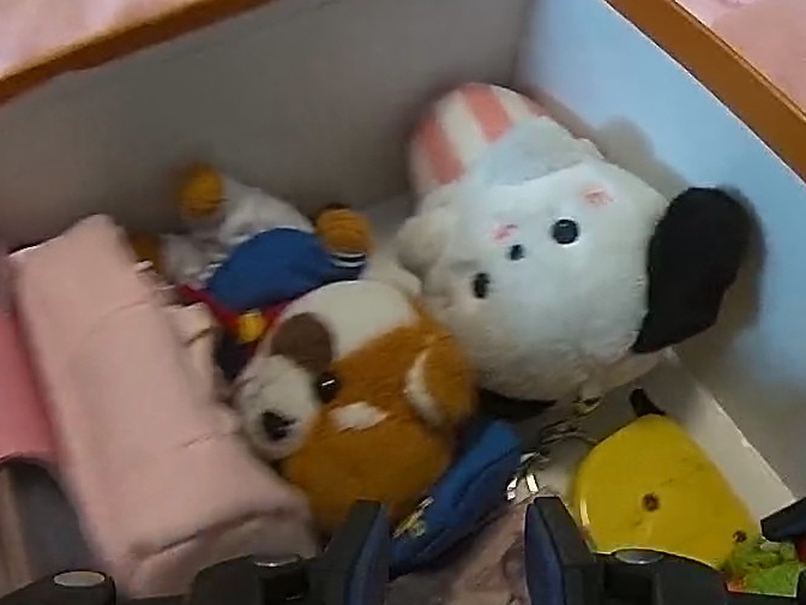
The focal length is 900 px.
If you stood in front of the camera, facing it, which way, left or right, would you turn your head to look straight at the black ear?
left
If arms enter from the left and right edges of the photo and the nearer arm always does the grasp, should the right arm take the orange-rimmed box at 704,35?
yes
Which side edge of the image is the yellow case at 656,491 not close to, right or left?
left
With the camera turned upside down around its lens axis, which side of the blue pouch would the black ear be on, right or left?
left
